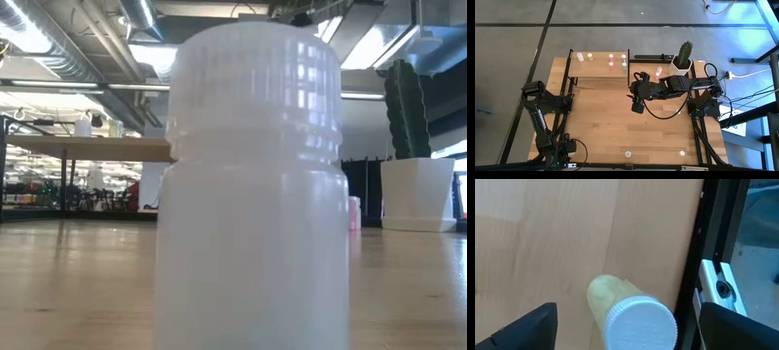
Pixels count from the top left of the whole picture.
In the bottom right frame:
- Can you tell how much farther the camera is from point (774, 305) than from the pale yellow bottle near (632, 326) in inches? Format: JSON
- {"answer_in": 46.9}
- In this picture, how far from the camera is point (578, 308) in inches? Format: JSON
- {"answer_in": 6.2}
- What is the distance between the camera and point (574, 194) in inches? Format: JSON
- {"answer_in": 5.7}
- What is the distance between the camera and point (588, 295) in inches? Format: JSON
- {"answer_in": 5.8}
- Can you estimate how far the pale yellow bottle near (632, 326) is from point (774, 305) in inches? Format: JSON
- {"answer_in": 53.9}
- How far does the camera sit from point (757, 281) in inches? Format: JSON
- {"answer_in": 48.9}
